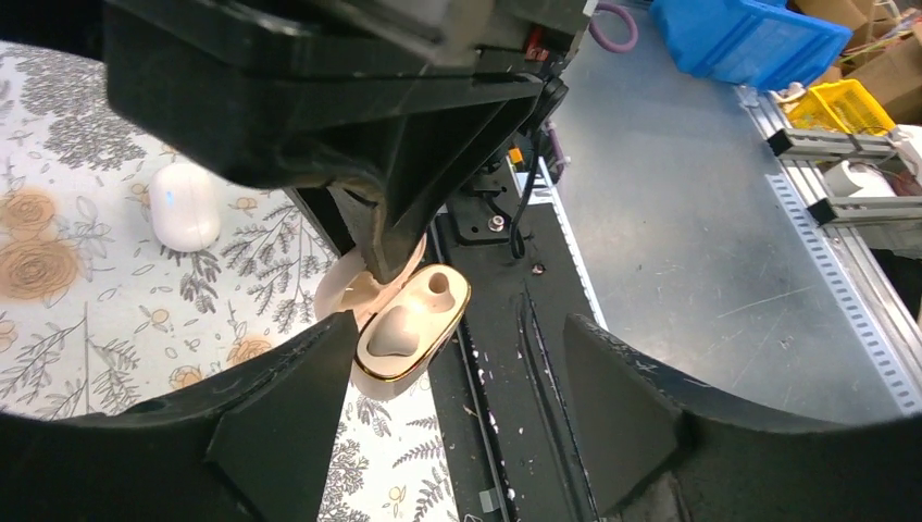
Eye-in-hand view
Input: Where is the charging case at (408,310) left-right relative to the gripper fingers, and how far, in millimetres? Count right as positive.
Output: -16
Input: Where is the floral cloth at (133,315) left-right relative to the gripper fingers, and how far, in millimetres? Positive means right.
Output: -206
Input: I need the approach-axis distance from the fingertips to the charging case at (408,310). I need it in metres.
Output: 0.008
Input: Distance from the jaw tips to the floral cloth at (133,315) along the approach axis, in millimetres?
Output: 81
